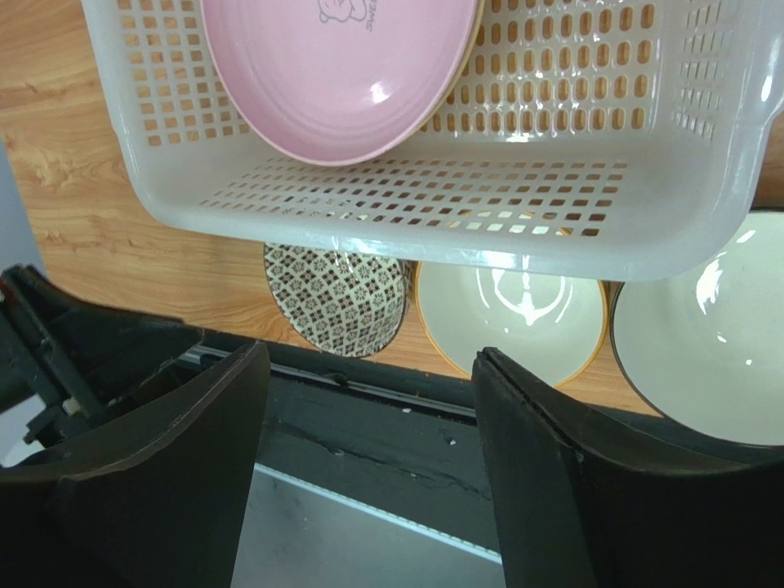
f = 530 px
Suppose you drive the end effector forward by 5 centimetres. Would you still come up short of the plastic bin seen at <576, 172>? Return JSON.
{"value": true}
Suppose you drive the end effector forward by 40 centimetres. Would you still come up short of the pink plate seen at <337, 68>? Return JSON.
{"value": false}
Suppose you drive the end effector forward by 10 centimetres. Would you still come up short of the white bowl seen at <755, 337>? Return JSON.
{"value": false}
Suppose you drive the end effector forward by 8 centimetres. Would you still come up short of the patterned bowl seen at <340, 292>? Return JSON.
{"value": true}
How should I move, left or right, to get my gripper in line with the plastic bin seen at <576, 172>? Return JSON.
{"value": "right"}
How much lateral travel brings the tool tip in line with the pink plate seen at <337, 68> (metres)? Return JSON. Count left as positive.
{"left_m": 0.020}
